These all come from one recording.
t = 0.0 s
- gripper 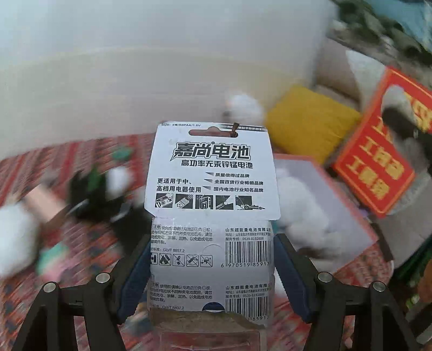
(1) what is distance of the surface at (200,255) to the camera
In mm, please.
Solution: 91
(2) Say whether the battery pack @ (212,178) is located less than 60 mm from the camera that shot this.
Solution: No.
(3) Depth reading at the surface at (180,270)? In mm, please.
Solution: 87
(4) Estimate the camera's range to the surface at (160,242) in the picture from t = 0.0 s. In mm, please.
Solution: 93
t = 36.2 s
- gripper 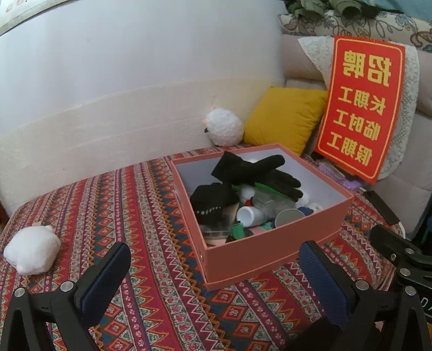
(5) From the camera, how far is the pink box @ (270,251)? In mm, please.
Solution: 240
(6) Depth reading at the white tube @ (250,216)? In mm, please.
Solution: 317
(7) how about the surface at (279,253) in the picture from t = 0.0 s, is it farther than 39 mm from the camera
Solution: Yes.
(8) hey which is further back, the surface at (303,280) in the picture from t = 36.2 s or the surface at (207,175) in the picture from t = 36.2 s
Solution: surface at (207,175) in the picture from t = 36.2 s
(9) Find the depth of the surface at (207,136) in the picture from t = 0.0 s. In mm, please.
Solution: 122
